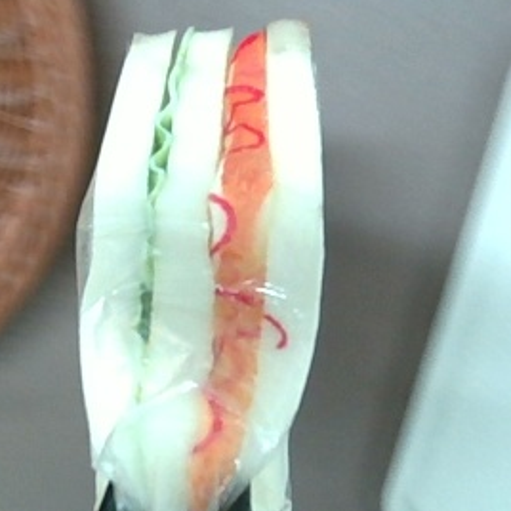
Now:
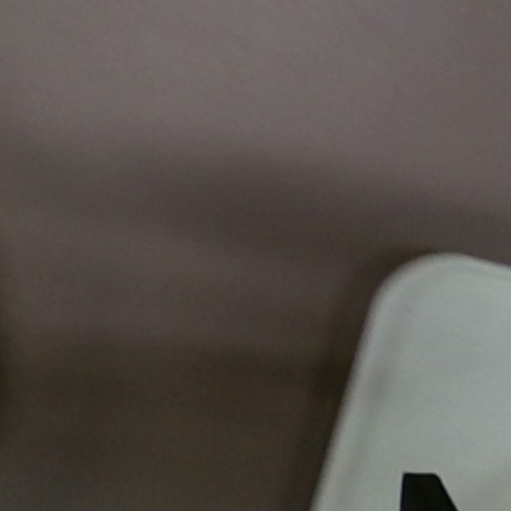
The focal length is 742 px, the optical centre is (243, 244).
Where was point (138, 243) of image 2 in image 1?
hidden
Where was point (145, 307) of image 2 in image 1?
hidden
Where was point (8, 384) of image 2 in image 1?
hidden
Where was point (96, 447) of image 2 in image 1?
hidden
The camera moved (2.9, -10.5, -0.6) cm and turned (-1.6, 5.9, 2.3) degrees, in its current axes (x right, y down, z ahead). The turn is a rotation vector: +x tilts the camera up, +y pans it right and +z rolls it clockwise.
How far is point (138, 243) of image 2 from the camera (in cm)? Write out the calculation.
In image 1: hidden, so can't triangulate
Depth ~ 33.6 cm
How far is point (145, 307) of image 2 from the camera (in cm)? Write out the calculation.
In image 1: hidden, so can't triangulate
Depth ~ 34.2 cm
